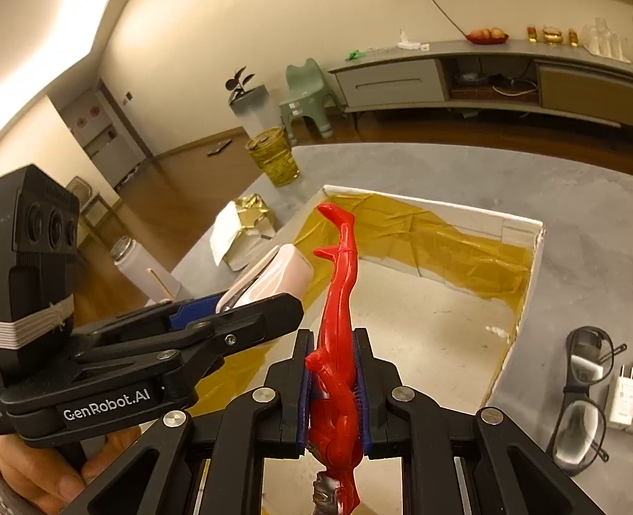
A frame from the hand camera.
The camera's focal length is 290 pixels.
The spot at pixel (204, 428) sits 0.2 feet from the camera.
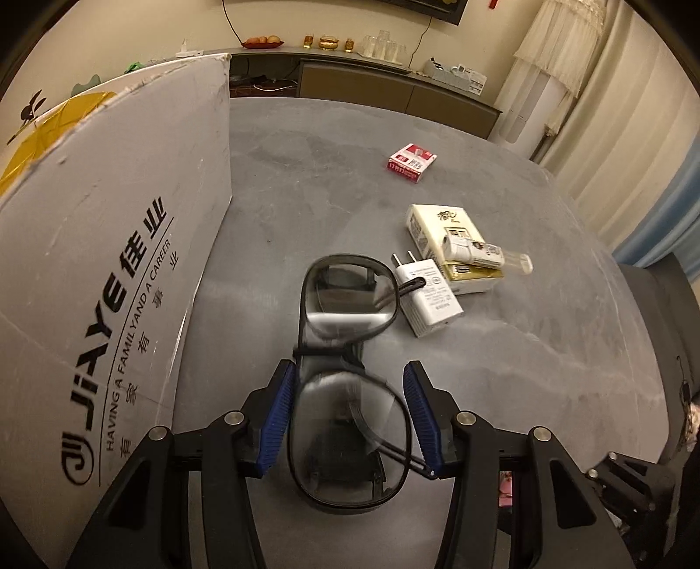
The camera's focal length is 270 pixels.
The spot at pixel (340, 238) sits 0.6 feet from the camera.
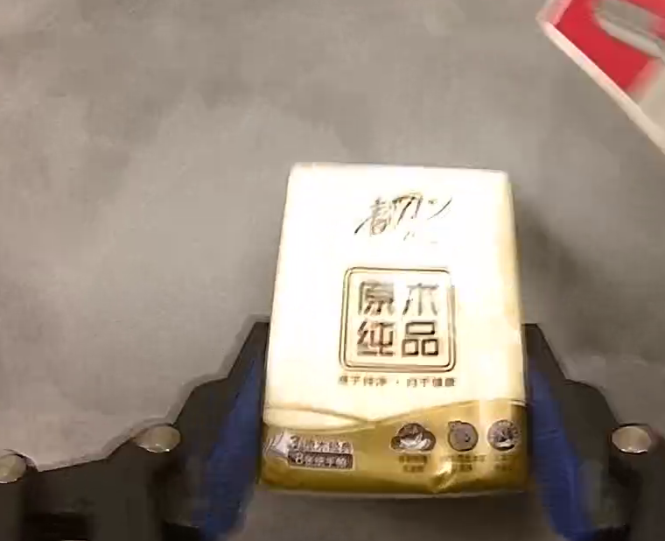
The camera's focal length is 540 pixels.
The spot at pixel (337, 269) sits 0.4 feet from the camera.
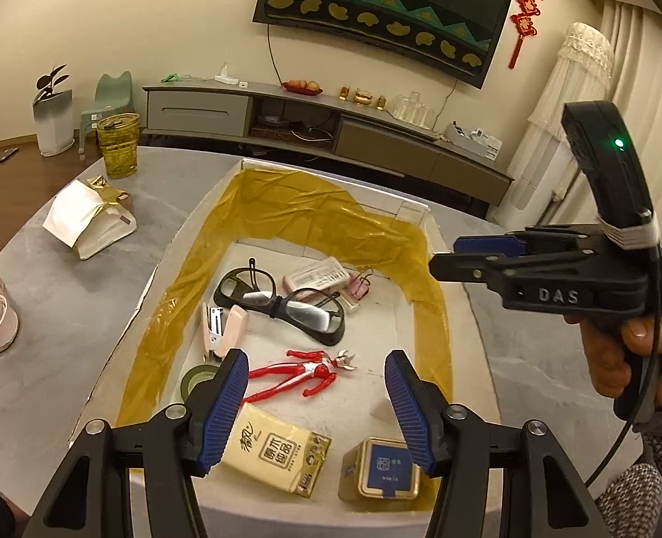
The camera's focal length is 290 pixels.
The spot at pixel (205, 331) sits 0.7 feet from the camera.
